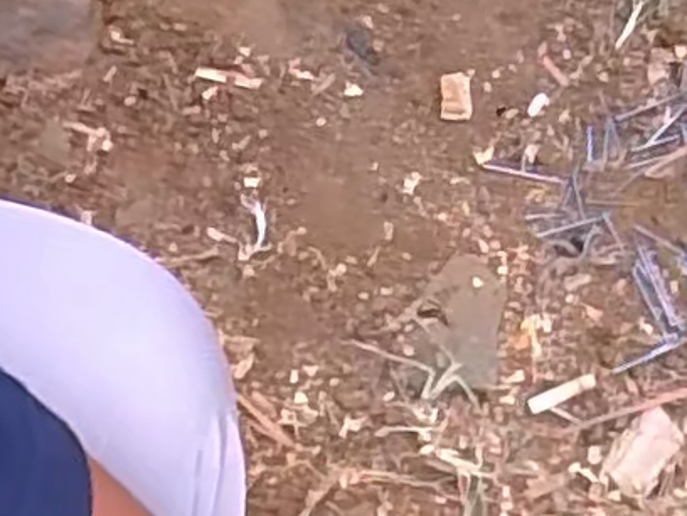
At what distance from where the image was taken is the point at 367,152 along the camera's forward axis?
526mm

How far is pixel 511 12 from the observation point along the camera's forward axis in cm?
54.2

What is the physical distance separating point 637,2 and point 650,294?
6.37 inches

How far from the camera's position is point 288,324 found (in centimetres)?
49.1

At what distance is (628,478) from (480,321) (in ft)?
0.320

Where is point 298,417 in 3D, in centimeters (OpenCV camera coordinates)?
(-1.9, 7.1, 47.0)

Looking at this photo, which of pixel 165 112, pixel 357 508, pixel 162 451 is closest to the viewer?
pixel 162 451

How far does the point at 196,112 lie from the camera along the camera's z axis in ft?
1.701

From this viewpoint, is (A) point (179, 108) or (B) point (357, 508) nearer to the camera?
(B) point (357, 508)

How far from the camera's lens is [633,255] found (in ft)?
1.689

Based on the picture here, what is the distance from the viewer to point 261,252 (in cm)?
50.0

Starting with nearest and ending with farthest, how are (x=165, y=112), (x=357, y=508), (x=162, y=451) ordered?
(x=162, y=451) < (x=357, y=508) < (x=165, y=112)

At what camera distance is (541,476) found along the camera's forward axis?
1.546ft

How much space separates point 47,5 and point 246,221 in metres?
0.139

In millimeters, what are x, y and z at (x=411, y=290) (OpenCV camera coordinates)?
(33, 16, 496)

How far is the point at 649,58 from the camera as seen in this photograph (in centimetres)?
54.7

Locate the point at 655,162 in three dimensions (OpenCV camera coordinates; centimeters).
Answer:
(16.2, -4.9, 53.5)

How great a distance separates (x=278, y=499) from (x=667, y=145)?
0.874ft

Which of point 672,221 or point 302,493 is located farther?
point 672,221

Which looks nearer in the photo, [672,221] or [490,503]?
[490,503]

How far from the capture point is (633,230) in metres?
0.520

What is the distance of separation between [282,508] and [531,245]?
0.172 m

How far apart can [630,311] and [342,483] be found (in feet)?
0.537
